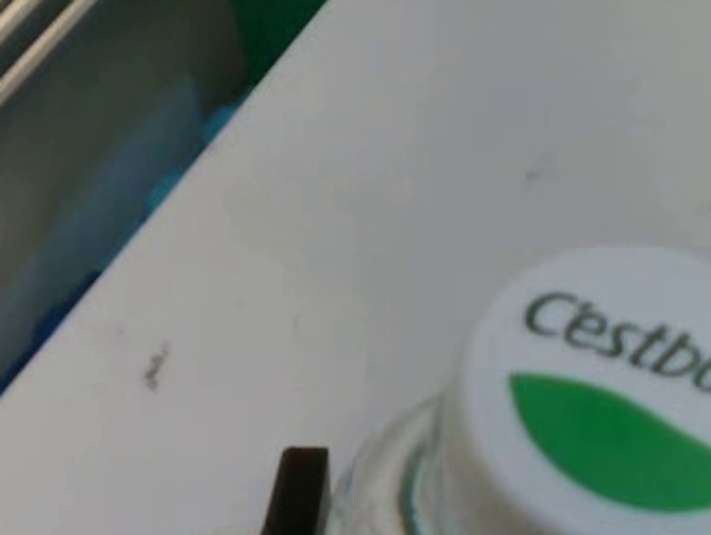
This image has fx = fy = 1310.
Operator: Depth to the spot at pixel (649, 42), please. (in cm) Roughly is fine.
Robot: It's roughly 50cm from the lens.
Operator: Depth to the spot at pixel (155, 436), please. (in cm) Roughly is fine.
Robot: It's roughly 43cm from the lens.
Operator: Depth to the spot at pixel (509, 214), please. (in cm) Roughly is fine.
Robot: It's roughly 47cm from the lens.
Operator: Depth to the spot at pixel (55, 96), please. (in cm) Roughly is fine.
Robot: It's roughly 71cm from the lens.
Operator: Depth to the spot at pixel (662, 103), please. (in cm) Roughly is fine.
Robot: It's roughly 49cm from the lens.
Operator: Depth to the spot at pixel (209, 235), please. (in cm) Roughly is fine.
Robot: It's roughly 47cm from the lens.
